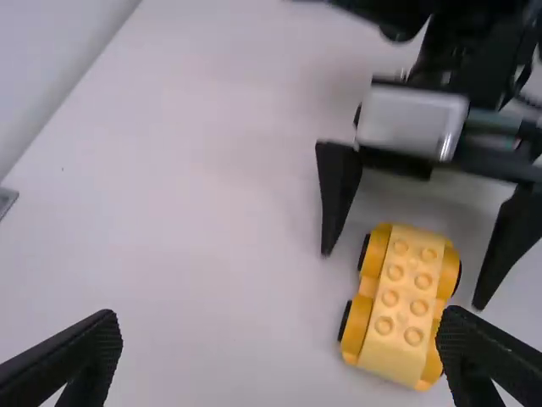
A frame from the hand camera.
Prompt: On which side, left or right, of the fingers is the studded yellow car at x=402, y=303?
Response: Right.

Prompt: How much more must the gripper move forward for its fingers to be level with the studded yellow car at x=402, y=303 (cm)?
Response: 7.1 centimeters.

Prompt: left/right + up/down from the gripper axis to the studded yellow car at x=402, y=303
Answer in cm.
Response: Right: 6.9 centimeters, down: 5.7 centimeters.

